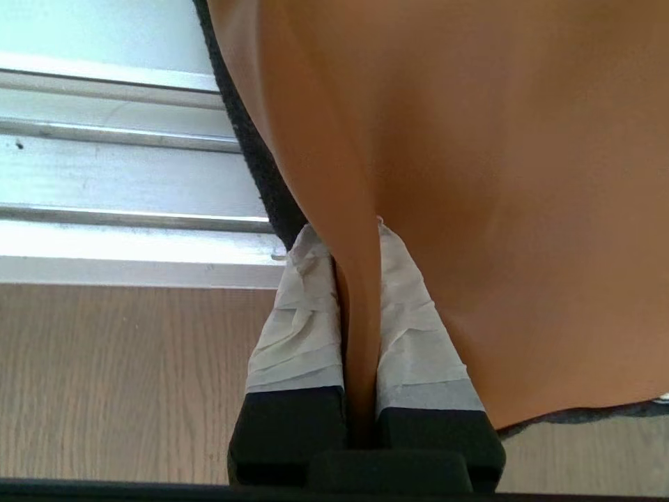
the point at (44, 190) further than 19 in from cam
No.
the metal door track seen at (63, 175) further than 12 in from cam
No.
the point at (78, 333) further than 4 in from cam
Yes.
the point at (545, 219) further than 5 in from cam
Yes.
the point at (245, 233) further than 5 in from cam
Yes.
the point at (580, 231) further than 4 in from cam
Yes.
